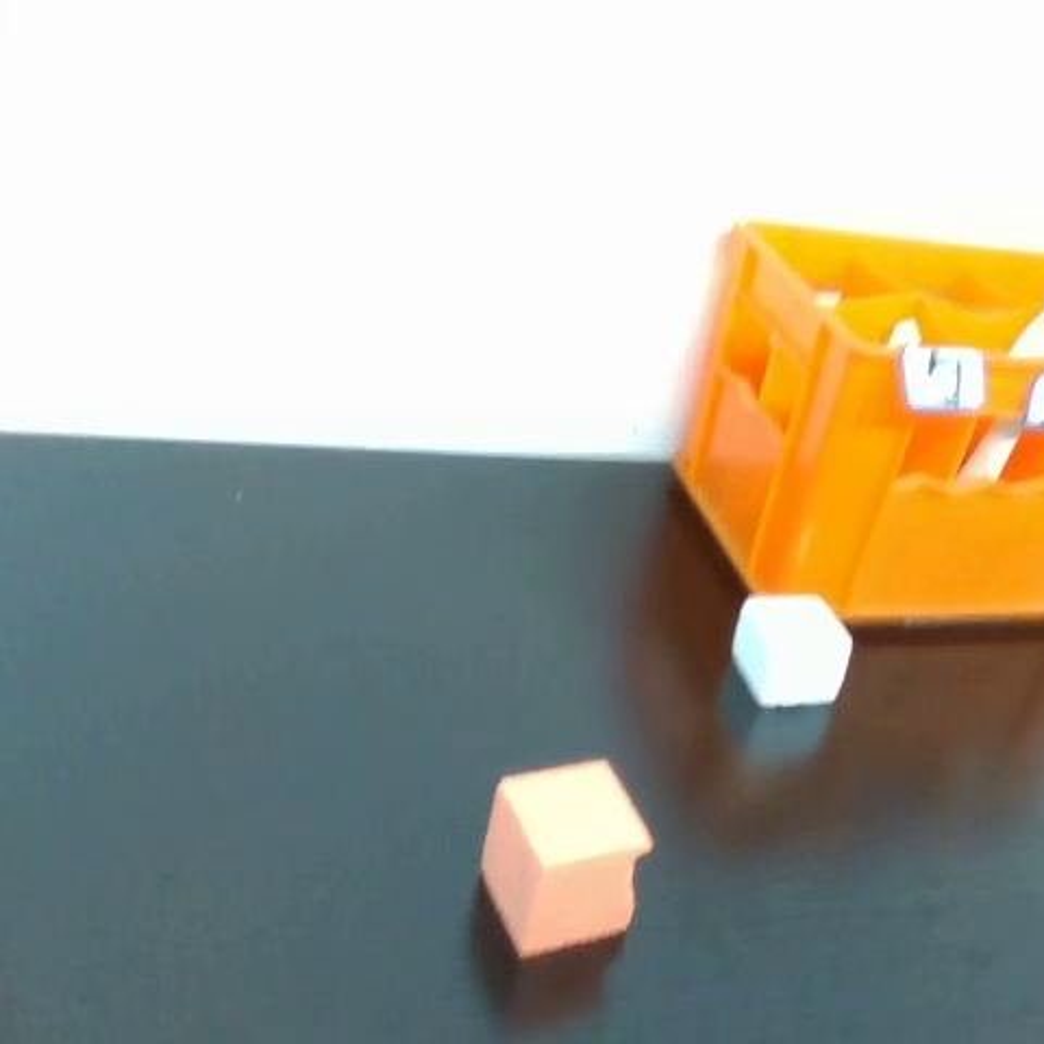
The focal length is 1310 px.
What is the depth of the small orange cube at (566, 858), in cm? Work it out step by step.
True size ≈ 5.4 cm
Edges: (544, 770), (587, 940)
Apparent size = sqrt((587 - 544)^2 + (940 - 770)^2) = 175 px
Distance from the camera = focal length * true size / apparent size = 1310 * 5.4 / 175 = 40.4 cm
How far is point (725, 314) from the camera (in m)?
0.632
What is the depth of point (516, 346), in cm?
63.2
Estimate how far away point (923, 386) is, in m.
0.518
